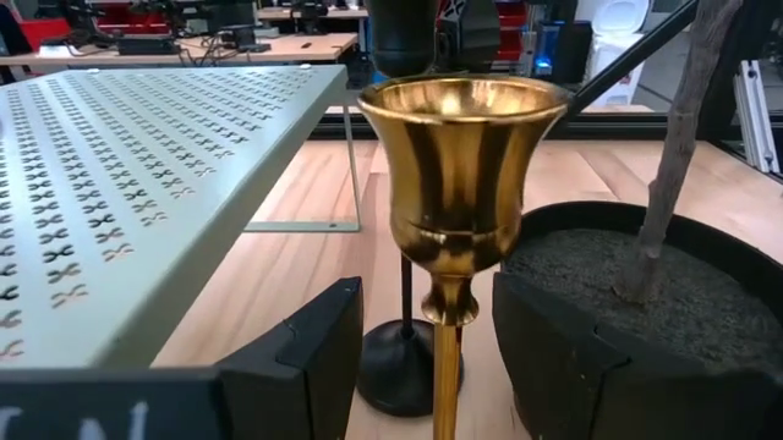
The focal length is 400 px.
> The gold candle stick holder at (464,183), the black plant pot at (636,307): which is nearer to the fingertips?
The gold candle stick holder
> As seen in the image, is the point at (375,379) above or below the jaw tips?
Below
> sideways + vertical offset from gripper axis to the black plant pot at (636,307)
Right by 95 mm / down by 38 mm
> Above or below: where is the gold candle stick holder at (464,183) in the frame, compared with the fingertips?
Above
